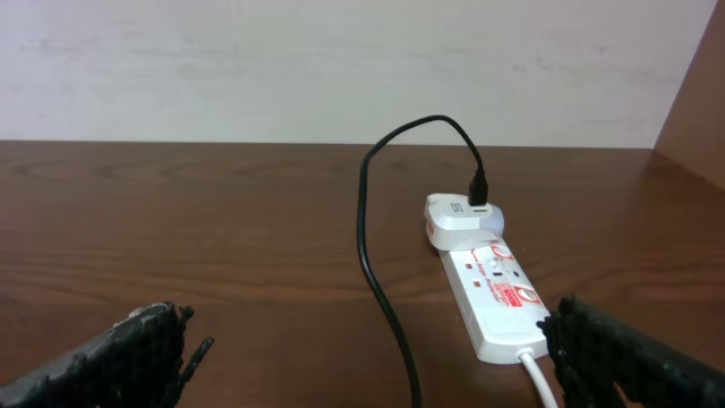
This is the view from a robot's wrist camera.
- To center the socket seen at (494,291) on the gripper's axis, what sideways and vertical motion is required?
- It's 4 inches right and 5 inches down.
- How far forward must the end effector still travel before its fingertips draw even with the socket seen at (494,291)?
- Around 7 inches forward.
